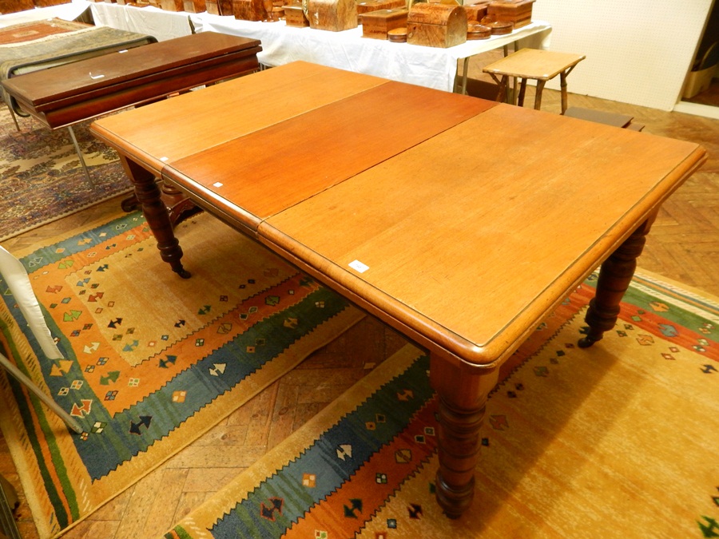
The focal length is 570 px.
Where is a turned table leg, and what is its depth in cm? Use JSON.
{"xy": [458, 429], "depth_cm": 180.4}
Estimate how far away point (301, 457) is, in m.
2.385
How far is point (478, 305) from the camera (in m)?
1.565
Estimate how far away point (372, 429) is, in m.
2.471
